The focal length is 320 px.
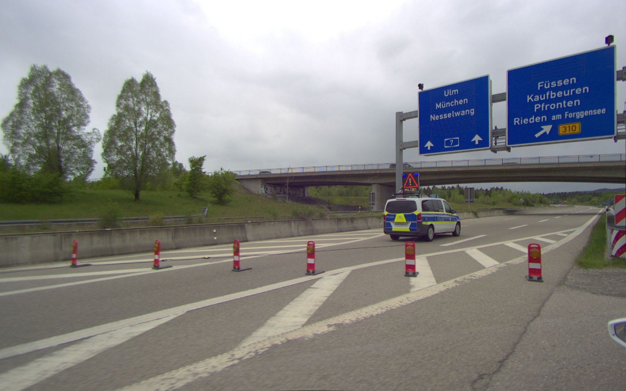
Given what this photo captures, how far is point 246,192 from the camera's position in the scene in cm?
6516

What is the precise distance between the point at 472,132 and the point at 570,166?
37.4 m

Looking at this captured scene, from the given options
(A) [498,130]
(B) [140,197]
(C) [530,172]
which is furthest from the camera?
(C) [530,172]

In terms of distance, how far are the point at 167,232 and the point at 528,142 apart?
72.1 ft

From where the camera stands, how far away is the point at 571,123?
19497mm

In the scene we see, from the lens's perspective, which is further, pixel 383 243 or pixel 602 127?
pixel 602 127

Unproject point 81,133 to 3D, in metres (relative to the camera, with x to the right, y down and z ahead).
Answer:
(-24.98, -6.57, 34.28)

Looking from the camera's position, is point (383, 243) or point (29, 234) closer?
point (29, 234)

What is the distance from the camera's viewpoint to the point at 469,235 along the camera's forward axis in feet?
54.0

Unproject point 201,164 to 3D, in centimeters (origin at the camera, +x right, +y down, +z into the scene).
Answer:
(-1698, -481, 4809)

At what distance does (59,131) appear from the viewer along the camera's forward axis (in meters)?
32.5

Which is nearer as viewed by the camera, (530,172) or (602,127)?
(602,127)

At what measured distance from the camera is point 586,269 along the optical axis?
7655 millimetres

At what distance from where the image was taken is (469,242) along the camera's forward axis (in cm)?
1336

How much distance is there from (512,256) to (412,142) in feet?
64.0

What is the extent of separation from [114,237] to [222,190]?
123ft

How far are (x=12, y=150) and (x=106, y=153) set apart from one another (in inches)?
302

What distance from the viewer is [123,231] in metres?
11.4

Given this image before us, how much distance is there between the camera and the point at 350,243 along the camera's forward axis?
44.9 feet

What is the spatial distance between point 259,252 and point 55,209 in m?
26.1

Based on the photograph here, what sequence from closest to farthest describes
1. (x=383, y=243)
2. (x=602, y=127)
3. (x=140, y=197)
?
(x=383, y=243) < (x=602, y=127) < (x=140, y=197)

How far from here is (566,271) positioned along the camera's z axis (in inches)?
289

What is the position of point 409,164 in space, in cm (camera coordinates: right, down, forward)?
(1673, -577, 5711)
